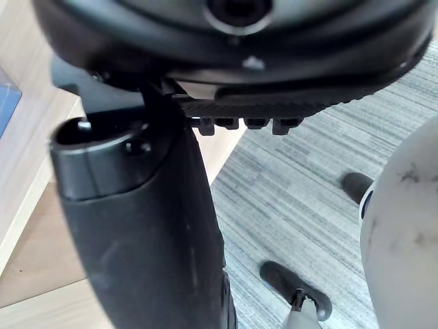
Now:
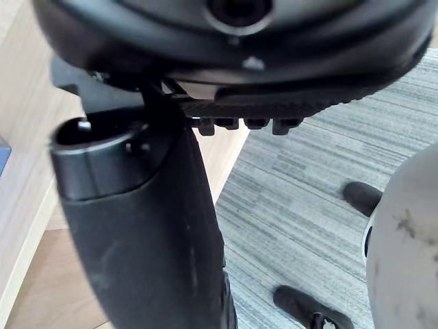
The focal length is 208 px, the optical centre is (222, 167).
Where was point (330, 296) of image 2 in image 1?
[314, 276]
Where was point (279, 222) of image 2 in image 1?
[275, 202]
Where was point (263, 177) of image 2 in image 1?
[266, 157]
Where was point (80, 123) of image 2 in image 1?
on the gripper
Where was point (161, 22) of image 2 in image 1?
on the gripper
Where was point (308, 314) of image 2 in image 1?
[291, 289]
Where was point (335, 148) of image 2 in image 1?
[341, 137]
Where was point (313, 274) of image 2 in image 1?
[300, 254]
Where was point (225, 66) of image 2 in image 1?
on the gripper
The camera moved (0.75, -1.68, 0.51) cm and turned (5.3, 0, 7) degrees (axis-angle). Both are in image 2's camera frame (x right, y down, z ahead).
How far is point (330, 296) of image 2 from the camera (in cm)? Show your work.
In image 1: (314, 276)
Lens distortion: small
Without the rotation = (314, 276) rotated by (-5.3, 0, -7) degrees = (333, 289)
Disparity in y = 289 - 296 = -7 px, too small to triangulate
Depth ≈ 52.7 cm
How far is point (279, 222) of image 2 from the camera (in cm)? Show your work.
In image 1: (275, 202)
Lens distortion: small
Without the rotation = (275, 202) rotated by (-5.3, 0, -7) degrees = (281, 215)
Disparity in y = 215 - 222 = -7 px, too small to triangulate
Depth ≈ 60.9 cm
